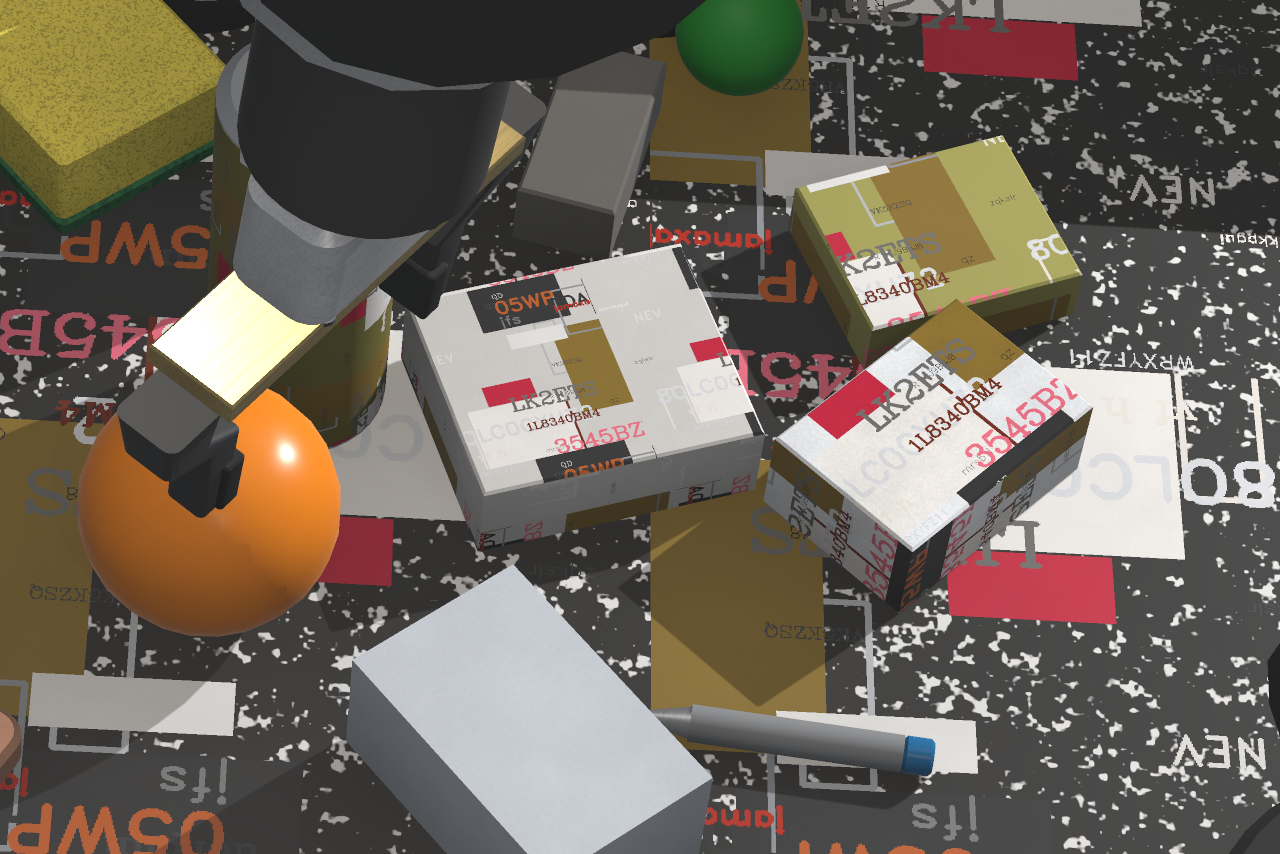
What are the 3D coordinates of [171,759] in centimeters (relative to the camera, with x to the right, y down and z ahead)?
(-13.1, 9.3, 142.9)

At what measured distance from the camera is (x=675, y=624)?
1.473 m

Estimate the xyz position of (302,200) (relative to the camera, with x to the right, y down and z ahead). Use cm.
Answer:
(-6.6, -4.4, 99.6)

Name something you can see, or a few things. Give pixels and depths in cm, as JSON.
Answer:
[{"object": "ball", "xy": [741, 44], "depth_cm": 157.0}, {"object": "box", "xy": [927, 454], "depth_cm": 147.9}]

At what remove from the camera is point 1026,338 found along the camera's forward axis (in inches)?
61.03

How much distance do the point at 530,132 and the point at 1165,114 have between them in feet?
1.857

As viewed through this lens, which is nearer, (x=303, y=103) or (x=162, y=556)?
(x=303, y=103)

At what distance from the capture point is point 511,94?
1.079 metres

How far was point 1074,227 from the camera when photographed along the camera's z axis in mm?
1579

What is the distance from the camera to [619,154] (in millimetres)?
1549

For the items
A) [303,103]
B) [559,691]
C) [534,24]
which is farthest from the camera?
[559,691]

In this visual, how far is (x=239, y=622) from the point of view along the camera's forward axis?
1.427 metres

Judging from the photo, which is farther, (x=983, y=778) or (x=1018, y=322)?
(x=1018, y=322)

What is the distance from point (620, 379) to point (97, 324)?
159 mm

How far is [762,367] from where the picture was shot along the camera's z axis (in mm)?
1534

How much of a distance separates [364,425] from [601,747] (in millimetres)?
152

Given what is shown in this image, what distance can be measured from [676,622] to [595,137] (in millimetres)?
166

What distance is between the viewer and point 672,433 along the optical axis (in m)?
1.480
